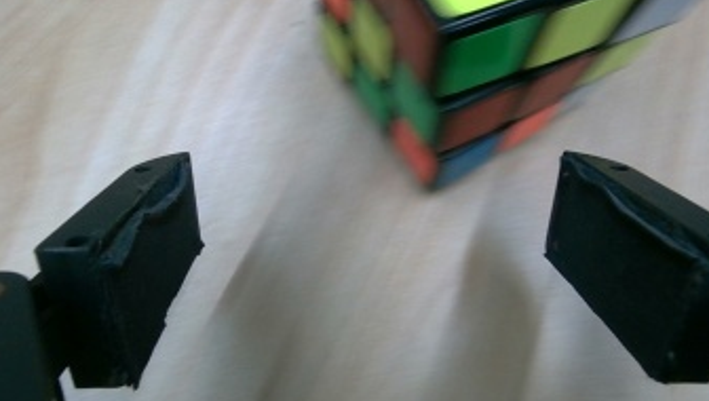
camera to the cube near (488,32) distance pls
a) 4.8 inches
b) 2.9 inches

b)

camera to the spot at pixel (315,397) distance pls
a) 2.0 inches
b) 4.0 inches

b)

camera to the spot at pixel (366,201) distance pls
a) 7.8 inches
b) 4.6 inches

b)

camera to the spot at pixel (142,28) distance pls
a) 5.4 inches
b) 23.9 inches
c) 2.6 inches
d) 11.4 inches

a)

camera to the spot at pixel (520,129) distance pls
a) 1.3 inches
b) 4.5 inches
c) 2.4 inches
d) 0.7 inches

b)

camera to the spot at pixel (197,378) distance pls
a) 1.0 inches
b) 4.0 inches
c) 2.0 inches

b)

